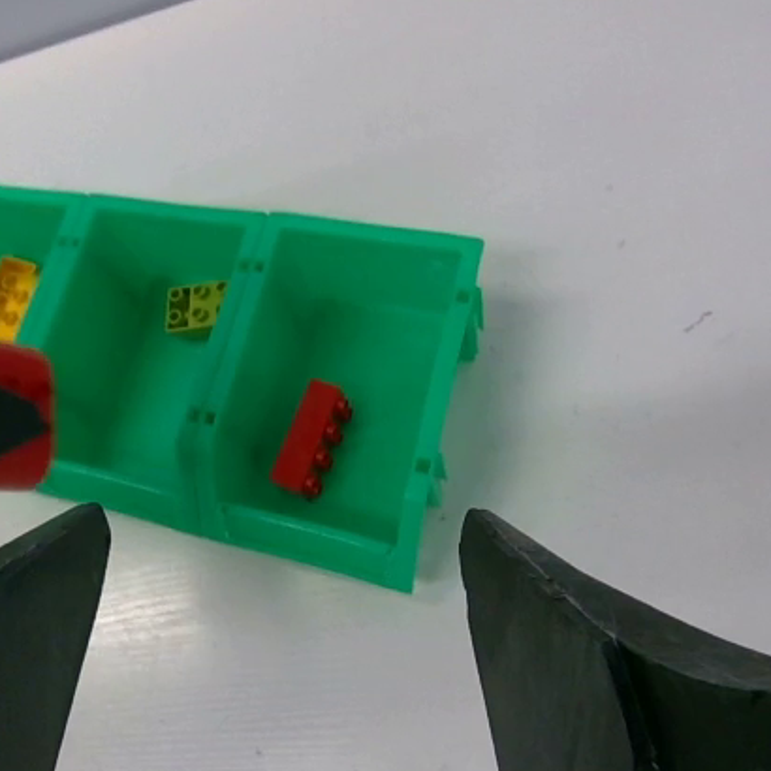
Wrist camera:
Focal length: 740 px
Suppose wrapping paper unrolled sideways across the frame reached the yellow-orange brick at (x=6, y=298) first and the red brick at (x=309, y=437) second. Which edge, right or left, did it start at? left
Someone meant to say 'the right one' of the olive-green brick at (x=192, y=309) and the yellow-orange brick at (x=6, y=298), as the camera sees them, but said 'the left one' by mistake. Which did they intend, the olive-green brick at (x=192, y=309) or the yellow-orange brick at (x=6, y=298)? the olive-green brick
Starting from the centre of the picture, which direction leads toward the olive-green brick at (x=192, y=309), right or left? left
